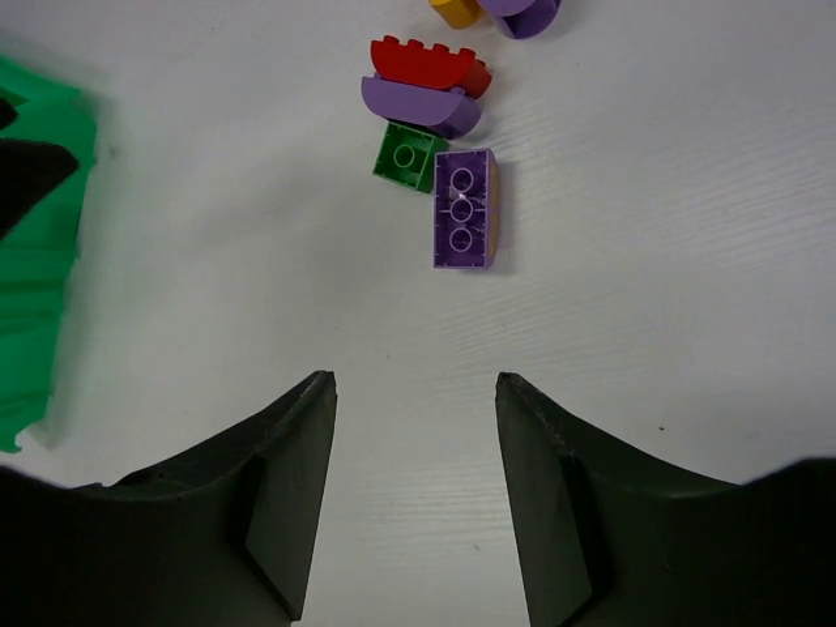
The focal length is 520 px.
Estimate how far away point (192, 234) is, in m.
0.401
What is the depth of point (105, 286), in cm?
45.5
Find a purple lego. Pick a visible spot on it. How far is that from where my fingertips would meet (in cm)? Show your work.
Where the fingertips would meet: pixel (413, 383), depth ≈ 14.9 cm
Purple lego: pixel (465, 173), depth ≈ 28.1 cm
Ahead = object depth - fingertip depth = 28.1 - 14.9 = 13.2 cm
Right of the fingertips ≈ 2.8 cm
Down from the fingertips ≈ -9.6 cm
Total distance = sqrt(ahead^2 + right^2 + down^2) = sqrt(13.2^2 + 2.8^2 + (-9.6)^2) = 16.6 cm
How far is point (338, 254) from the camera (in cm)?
34.2
